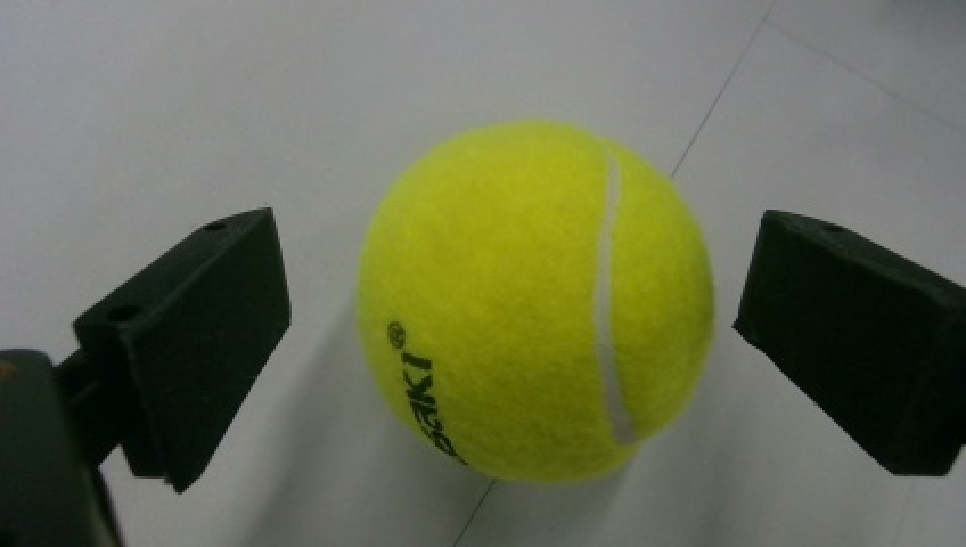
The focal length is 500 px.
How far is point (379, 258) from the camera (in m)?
0.074
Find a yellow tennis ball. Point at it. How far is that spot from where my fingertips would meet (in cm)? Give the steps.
Where the fingertips would meet: at (504, 252), depth: about 10.8 cm
Yellow tennis ball: at (536, 304), depth: about 6.4 cm
Forward = object depth - fingertip depth = 6.4 - 10.8 = -4.4 cm
Right of the fingertips: about 0.2 cm
Down from the fingertips: about 0.9 cm
Distance = sqrt(forward^2 + right^2 + down^2) = sqrt((-4.4)^2 + 0.2^2 + 0.9^2) = 4.5 cm
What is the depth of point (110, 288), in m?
0.121
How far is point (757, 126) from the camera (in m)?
0.152
